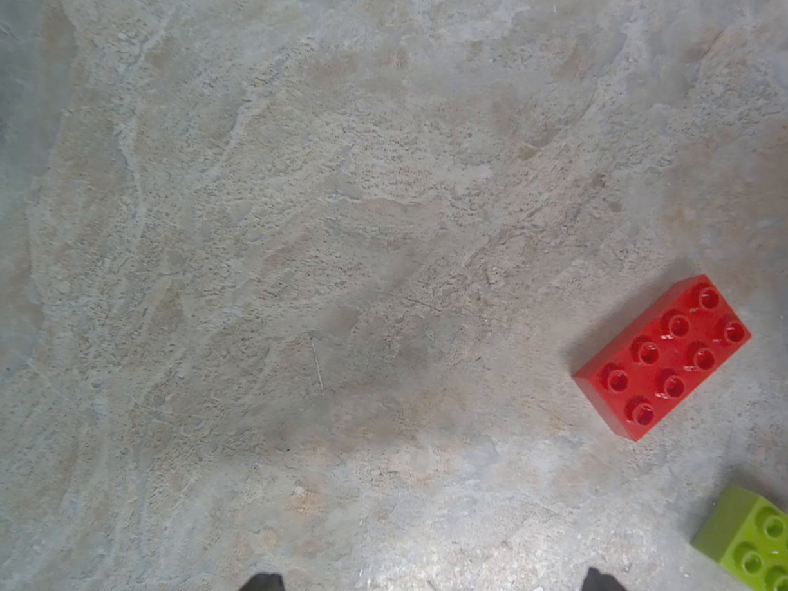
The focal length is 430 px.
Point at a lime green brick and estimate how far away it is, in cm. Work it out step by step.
Location: (750, 538)
Opposite edges: (735, 575), (782, 512)
Apparent size = sqrt((782 - 735)^2 + (575 - 512)^2) = 79 px
Actual size ≈ 3.0 cm
Distance from the camera = focal length * actual size / apparent size = 430 * 3.0 / 79 = 16.3 cm
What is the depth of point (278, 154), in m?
0.19
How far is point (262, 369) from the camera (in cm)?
18.4
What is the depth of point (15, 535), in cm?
17.9
